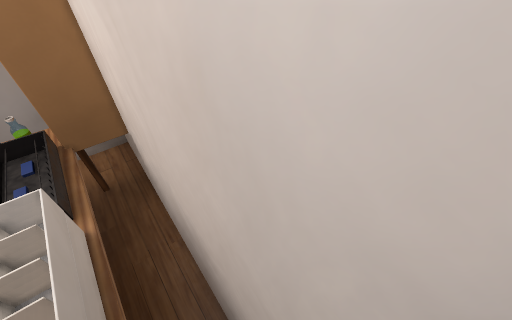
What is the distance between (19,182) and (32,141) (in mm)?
294

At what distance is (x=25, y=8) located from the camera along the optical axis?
1175 mm

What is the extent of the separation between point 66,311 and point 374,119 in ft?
3.15

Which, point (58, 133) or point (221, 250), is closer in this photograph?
point (221, 250)

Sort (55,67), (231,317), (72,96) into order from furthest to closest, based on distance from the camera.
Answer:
(72,96), (55,67), (231,317)

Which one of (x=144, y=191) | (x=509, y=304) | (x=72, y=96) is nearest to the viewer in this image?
(x=509, y=304)

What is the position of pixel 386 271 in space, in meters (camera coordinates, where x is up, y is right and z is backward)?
(-0.066, 0.077, -0.141)

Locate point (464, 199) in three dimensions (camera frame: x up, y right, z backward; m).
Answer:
(-0.015, 0.078, -0.090)

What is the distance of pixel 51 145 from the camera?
154.5cm

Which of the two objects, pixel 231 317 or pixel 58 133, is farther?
pixel 58 133

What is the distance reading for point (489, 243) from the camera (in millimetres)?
89

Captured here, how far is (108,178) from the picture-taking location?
2453mm

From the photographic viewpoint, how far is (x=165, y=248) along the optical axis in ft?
6.31

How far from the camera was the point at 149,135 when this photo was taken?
32.23 inches

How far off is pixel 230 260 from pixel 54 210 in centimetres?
87.1

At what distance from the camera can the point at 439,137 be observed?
0.287 feet

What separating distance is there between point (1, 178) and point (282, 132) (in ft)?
6.51

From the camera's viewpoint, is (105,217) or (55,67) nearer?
(55,67)

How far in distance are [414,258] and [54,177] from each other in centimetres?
165.2

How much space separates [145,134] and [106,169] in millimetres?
2018

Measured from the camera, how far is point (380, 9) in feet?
0.28

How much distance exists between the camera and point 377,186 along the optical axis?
120 millimetres

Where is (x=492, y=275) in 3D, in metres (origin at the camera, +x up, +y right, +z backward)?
(-0.045, 0.092, -0.093)
